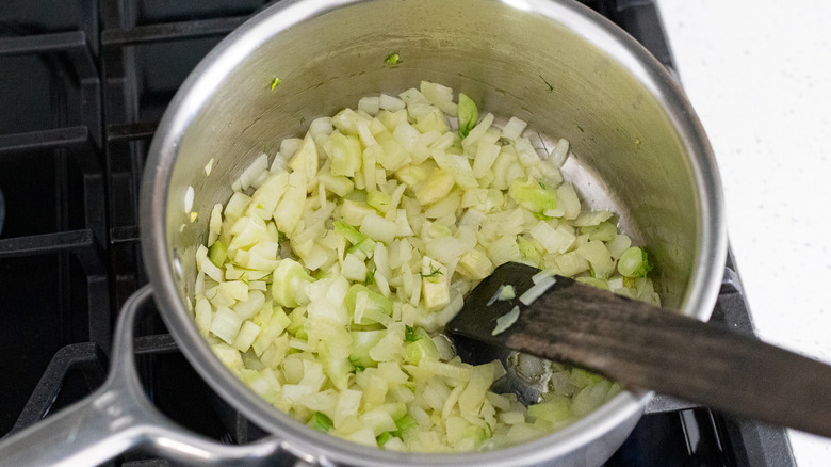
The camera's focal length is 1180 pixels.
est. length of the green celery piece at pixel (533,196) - 21 millimetres
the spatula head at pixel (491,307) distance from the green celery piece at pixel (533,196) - 63 millimetres
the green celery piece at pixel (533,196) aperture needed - 12 millimetres
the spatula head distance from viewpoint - 451 millimetres
